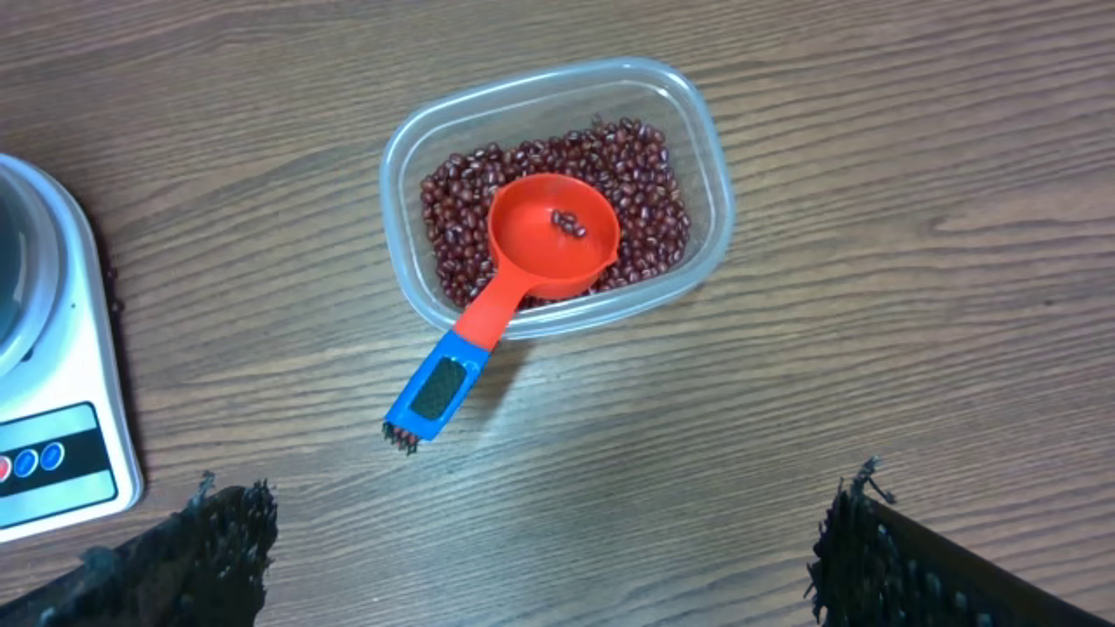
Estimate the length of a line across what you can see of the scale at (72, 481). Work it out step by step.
True span ≈ 18.0 cm
Opposite edges: (71, 197), (71, 523)
Apparent span = 523 - 197 = 326 px
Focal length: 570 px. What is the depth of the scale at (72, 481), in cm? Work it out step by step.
Distance from the camera = focal length × true span / apparent span = 570 × 18.0 / 326 = 31.5 cm
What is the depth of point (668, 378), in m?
0.322
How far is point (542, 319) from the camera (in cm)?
25.2
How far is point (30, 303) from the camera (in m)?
0.288
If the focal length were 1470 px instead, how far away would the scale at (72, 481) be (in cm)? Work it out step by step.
Distance from the camera = focal length × true span / apparent span = 1470 × 18.0 / 326 = 81.2 cm
